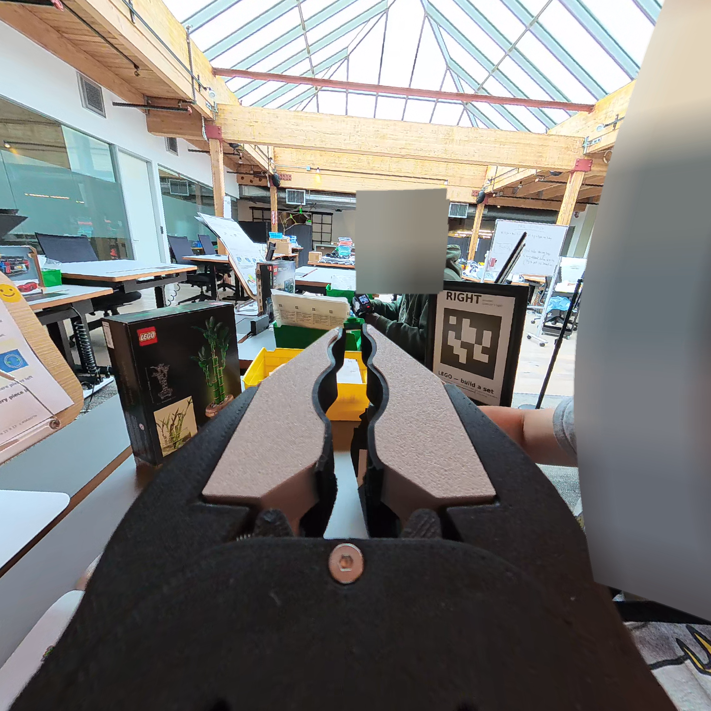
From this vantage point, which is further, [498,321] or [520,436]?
[498,321]

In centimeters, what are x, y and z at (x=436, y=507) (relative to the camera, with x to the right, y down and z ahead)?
(1.7, 3.2, 6.3)

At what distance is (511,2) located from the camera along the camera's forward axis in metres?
4.495

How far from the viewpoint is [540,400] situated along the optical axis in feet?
7.032

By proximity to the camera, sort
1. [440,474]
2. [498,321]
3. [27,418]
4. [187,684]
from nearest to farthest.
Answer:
1. [187,684]
2. [440,474]
3. [27,418]
4. [498,321]

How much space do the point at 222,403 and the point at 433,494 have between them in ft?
1.939

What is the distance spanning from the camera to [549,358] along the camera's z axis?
11.480 ft

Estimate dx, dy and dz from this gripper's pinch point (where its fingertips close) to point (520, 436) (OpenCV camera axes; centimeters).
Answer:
(29.4, 15.9, 37.8)

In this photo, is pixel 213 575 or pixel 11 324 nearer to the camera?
pixel 213 575

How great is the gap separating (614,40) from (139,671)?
7441mm

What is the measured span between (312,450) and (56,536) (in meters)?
0.534

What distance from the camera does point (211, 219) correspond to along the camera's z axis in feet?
4.549

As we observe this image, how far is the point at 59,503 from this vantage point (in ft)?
1.410

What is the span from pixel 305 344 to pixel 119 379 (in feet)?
1.926

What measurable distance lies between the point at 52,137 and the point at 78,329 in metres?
4.107

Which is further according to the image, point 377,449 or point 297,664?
point 377,449

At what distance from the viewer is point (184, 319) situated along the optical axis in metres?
0.479

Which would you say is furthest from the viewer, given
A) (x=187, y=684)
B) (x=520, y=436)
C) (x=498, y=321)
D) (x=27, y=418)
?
(x=498, y=321)

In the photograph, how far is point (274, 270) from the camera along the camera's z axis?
1.337m

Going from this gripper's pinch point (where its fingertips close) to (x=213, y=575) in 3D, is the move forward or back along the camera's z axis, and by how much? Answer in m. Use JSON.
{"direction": "back", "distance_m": 0.104}

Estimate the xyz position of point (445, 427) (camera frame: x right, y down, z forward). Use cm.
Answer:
(2.4, 1.9, 8.0)

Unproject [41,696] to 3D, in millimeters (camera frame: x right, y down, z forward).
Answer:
(-43, 46, 41)

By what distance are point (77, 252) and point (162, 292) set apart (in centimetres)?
78.8

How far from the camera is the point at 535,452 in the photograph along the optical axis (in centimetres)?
50.8

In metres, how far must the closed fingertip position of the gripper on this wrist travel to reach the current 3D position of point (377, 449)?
0.087

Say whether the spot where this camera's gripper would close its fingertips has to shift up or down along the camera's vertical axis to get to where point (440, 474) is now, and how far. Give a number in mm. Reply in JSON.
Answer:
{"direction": "down", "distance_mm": 42}

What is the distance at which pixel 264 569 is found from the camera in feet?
0.162
